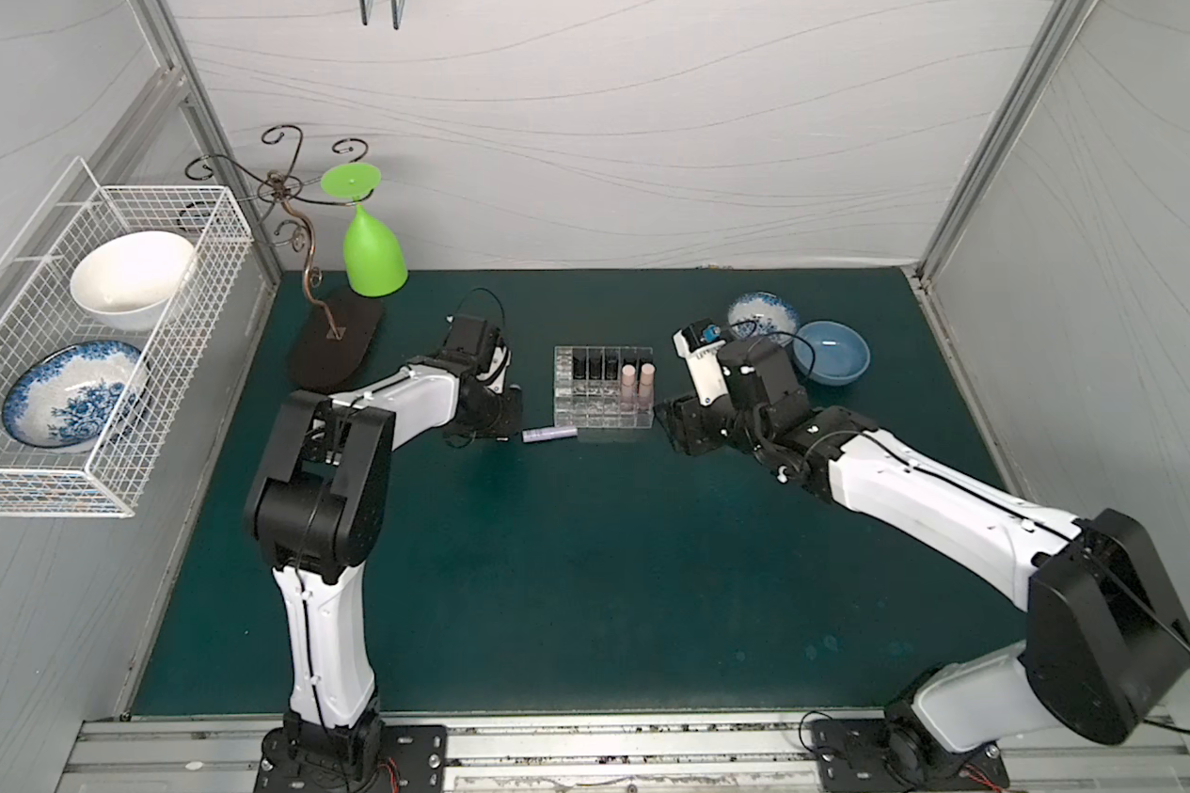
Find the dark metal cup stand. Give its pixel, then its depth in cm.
(335, 342), 111.4 cm
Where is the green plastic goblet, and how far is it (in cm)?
(375, 264), 93.8 cm
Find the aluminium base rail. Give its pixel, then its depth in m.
(487, 762), 0.759 m
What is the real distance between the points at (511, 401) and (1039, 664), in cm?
62.7
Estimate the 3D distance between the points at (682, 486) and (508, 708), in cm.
36.0
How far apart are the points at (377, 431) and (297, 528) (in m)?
0.093
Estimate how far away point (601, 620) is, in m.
0.856
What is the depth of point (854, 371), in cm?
105.9
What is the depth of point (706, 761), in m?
0.764
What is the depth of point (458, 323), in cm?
85.3
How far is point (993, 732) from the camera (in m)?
0.576
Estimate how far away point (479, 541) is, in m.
0.940
